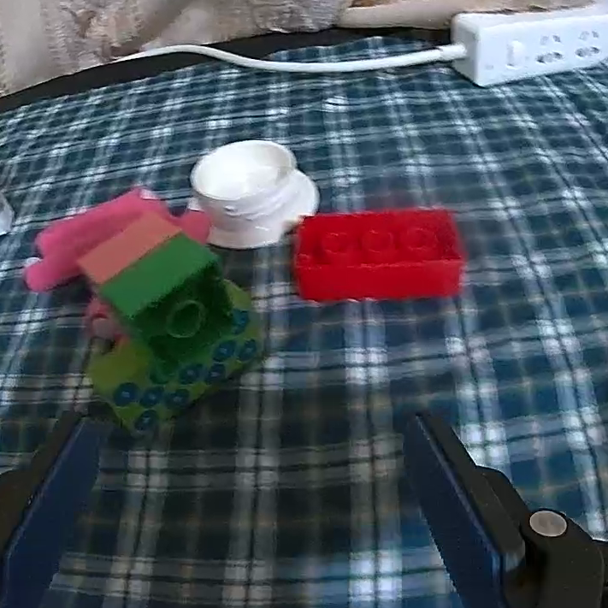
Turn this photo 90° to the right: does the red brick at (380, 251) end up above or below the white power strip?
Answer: above
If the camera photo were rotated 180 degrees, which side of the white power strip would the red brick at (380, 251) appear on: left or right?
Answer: right
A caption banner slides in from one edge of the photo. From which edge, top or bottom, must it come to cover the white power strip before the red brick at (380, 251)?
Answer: top
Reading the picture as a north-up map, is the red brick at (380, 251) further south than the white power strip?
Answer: yes
